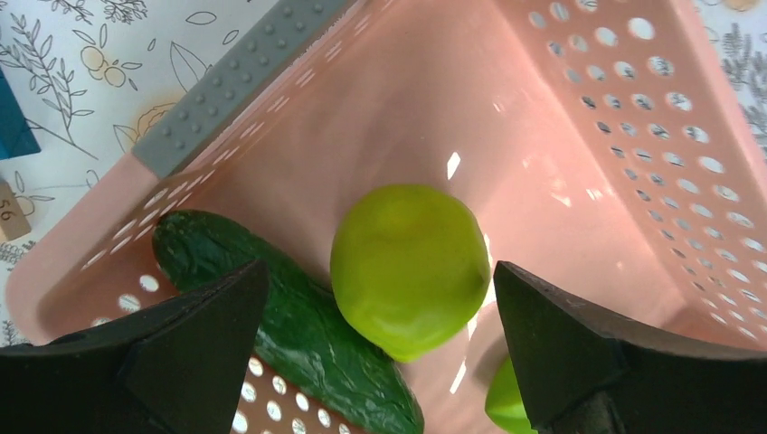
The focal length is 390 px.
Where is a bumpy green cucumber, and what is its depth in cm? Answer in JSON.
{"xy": [310, 345], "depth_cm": 17.5}
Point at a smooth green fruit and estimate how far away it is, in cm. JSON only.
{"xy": [408, 257], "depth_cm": 14.7}
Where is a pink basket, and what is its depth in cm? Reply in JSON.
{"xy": [547, 108], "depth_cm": 19.8}
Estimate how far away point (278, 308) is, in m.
0.167
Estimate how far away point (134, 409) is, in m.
0.072
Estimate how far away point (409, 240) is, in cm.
14.9
